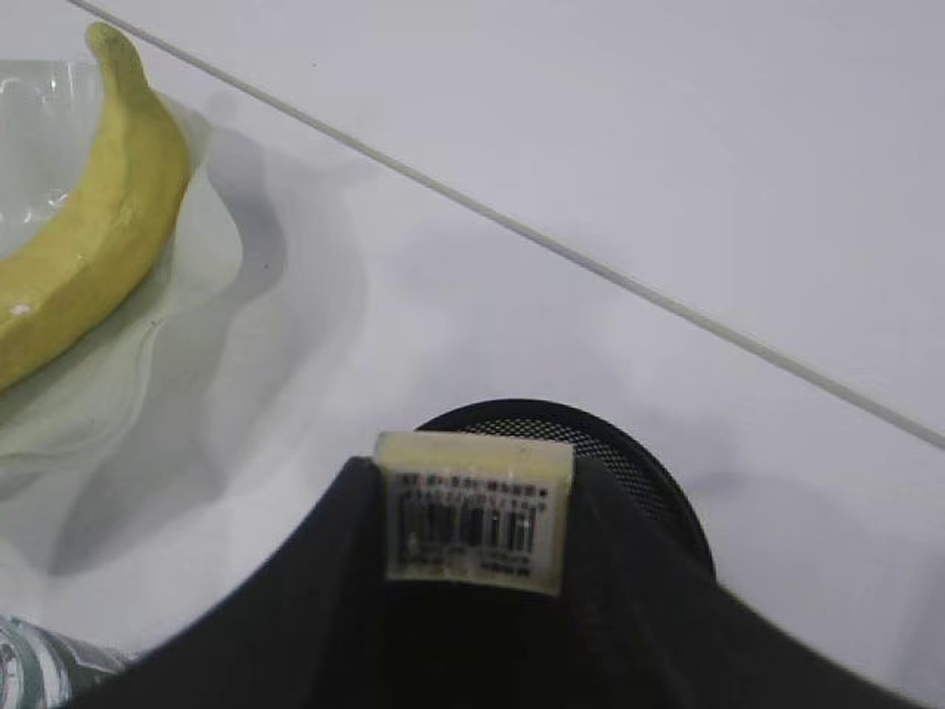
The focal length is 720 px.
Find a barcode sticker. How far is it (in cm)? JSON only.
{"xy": [477, 502], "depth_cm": 11.0}
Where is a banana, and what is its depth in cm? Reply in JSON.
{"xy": [93, 251], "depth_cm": 29.3}
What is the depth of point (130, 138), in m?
0.285
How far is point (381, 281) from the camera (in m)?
0.327
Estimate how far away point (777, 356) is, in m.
0.297
